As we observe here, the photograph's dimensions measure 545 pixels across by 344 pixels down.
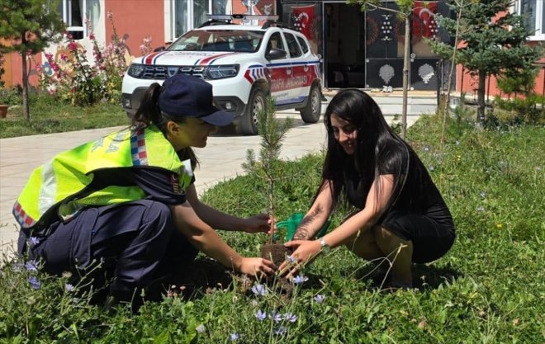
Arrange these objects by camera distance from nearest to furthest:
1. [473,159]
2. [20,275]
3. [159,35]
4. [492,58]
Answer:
[20,275]
[473,159]
[492,58]
[159,35]

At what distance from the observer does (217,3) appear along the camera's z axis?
1903 cm

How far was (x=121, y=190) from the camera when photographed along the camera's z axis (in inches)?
134

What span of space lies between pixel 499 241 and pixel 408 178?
1371 mm

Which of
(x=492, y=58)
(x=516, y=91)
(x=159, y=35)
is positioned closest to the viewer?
(x=492, y=58)

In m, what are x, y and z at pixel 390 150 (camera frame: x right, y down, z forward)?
(0.56, -0.10, 3.77)

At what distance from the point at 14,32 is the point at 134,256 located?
940cm

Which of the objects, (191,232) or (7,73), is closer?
(191,232)

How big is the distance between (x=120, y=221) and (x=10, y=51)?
9.57 metres

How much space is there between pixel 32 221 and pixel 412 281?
193cm

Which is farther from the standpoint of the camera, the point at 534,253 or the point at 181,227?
the point at 534,253

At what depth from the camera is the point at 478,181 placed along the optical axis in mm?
6547

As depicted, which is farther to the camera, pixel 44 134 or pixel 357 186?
pixel 44 134

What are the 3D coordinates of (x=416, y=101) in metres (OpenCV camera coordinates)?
(2.94, -1.43, 16.23)

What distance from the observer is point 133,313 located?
3.51 m

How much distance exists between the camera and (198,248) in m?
3.58

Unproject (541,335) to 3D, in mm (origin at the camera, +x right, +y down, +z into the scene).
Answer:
(1116, 679, 3303)

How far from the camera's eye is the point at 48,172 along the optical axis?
3.44 metres

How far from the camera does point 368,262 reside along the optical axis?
13.3ft

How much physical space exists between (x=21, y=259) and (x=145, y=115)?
805 millimetres

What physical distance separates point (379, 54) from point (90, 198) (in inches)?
627

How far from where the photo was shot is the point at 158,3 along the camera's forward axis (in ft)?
61.9

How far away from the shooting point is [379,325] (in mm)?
3379
